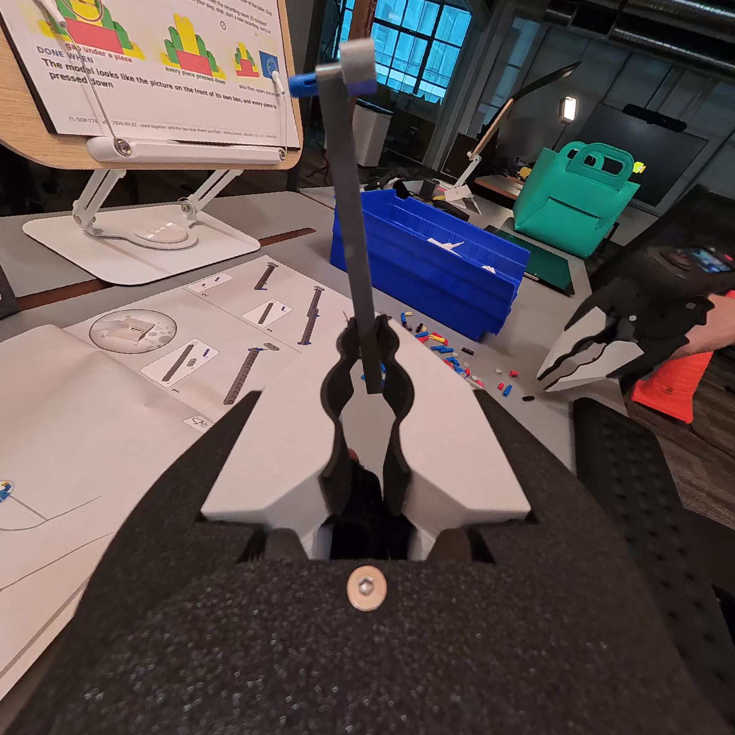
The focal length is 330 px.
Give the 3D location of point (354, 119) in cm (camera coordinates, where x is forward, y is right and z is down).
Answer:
(459.8, -19.1, -356.1)

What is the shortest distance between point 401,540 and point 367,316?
0.174 meters

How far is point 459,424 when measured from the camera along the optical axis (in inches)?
3.34

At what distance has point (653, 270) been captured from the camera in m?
0.250

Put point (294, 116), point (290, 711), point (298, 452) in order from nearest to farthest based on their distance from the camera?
point (290, 711), point (298, 452), point (294, 116)

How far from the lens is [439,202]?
3.583ft

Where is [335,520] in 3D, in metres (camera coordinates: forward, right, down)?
(0.220, -0.021, 0.101)

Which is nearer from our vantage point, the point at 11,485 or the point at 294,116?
the point at 11,485

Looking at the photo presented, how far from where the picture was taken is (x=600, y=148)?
0.976 meters

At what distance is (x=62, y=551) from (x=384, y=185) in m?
0.836

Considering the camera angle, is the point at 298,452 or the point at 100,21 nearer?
the point at 298,452

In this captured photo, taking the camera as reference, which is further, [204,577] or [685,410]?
[685,410]

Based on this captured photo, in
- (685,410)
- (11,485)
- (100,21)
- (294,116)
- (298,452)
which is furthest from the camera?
(685,410)

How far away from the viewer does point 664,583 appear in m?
0.242

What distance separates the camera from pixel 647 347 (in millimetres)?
316

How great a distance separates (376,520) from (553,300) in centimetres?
70.2

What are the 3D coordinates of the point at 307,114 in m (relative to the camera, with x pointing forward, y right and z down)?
(0.661, -0.123, -0.522)

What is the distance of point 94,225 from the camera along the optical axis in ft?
1.323

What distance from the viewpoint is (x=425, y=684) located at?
0.042m

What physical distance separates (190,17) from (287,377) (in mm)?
409

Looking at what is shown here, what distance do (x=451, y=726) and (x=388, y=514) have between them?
0.693ft

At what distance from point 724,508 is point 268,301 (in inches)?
84.61

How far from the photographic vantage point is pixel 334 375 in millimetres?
102
